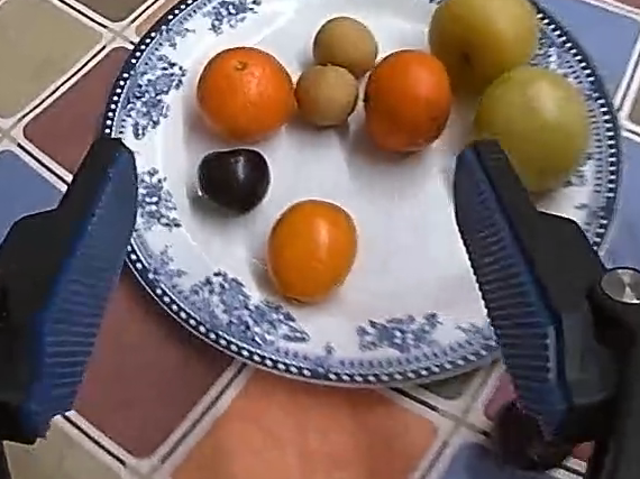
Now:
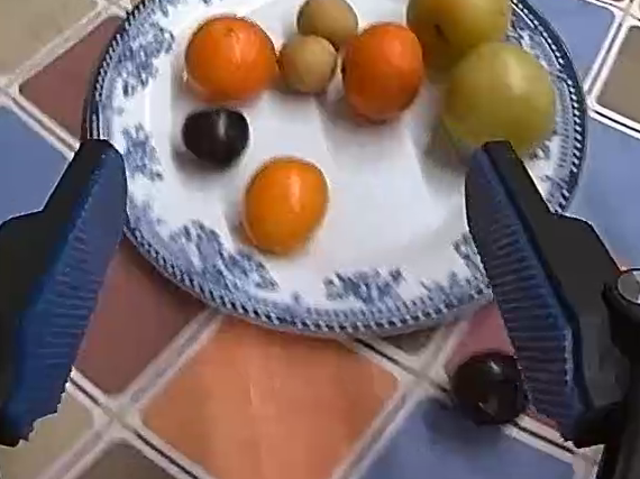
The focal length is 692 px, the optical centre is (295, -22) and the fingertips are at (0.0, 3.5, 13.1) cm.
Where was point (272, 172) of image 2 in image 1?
[295, 214]
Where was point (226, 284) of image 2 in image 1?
[253, 337]
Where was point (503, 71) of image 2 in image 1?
[536, 96]
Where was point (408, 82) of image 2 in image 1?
[434, 111]
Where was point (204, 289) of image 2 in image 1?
[230, 343]
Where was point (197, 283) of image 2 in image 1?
[222, 336]
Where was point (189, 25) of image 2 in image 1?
[199, 57]
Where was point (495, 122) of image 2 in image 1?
[528, 150]
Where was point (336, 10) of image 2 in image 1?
[354, 36]
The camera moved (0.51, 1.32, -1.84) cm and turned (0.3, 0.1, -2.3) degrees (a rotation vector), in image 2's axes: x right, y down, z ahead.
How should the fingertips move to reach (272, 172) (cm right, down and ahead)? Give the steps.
Match in image 1: (295, 214)
Lens distortion: too large to triangulate
Estimated depth ≈ 24.8 cm
Right of the camera ≈ -0.9 cm
Down from the camera ≈ 7.1 cm
From the fingertips = (right, down, depth) − fingertips = (-0.9, 7.1, 24.8) − (0.0, 3.5, 13.1) = (-0.9, 3.6, 11.7) cm
Would closing now pinch that exact spot? no
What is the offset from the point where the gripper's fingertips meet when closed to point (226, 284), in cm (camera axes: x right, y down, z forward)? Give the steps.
Match in image 1: (253, 337)
Lens distortion: too large to triangulate
Estimated depth ≈ 23.1 cm
Right of the camera ≈ -2.5 cm
Down from the camera ≈ 11.0 cm
From the fingertips = (right, down, depth) − fingertips = (-2.5, 11.0, 23.1) − (0.0, 3.5, 13.1) = (-2.5, 7.5, 10.0) cm
Would closing now pinch that exact spot? no
